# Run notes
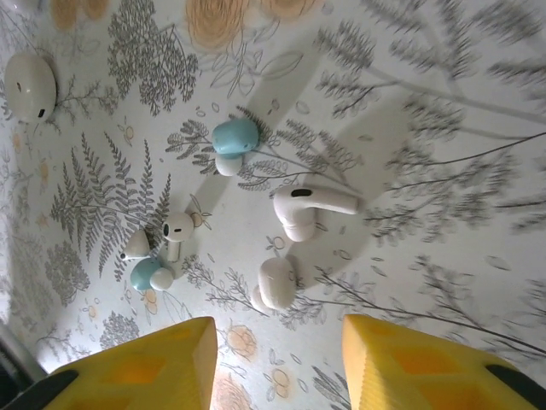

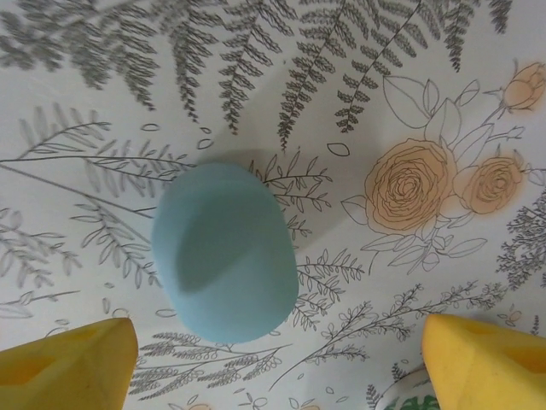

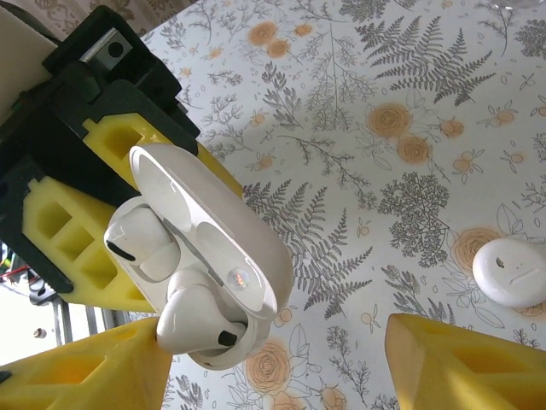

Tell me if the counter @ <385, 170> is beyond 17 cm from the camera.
Yes.
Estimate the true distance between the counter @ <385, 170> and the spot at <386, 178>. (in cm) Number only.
0.8
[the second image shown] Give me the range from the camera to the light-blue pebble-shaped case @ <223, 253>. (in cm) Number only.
9.6
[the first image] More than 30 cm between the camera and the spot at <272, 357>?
No.
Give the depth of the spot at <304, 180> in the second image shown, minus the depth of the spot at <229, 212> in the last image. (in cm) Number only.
4.0
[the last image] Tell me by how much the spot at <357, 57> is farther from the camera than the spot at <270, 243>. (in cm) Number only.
29.2
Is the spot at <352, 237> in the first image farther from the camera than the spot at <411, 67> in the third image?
No.
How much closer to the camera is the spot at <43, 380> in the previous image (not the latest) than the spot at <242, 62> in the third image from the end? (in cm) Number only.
8.7
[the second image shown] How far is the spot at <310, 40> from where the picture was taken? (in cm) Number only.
10.2
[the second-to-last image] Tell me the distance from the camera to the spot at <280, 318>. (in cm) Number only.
11.0
